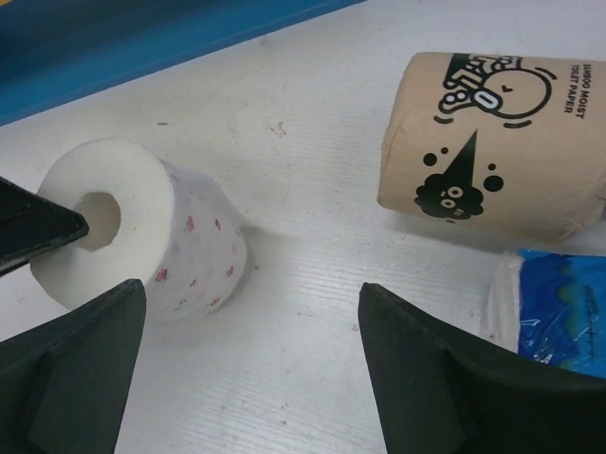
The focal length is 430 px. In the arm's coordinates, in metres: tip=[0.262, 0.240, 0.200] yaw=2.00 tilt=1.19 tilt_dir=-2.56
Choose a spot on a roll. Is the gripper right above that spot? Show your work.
Roll: at (501, 143)
Where the gripper would land: (343, 331)
Gap right in the picture ≈ 0.105 m
Gap up in the picture ≈ 0.090 m
Picture right, in the arm's axes = (cos(yaw), sin(yaw)) = (cos(2.00), sin(2.00)) = (-0.416, 0.909)
Picture up, in the arm's axes = (-sin(yaw), cos(yaw)) = (-0.909, -0.416)
Move = gap right × picture right + gap up × picture up = 0.105 × (-0.416, 0.909) + 0.090 × (-0.909, -0.416) = (-0.125, 0.058) m
Target = tip + move = (0.262, 0.240) + (-0.125, 0.058) = (0.137, 0.298) m
Length of the move = √((-0.125)² + 0.058²) = 0.138 m
Lined up (within 0.02 m)? 0.138 ≥ 0.02, so no
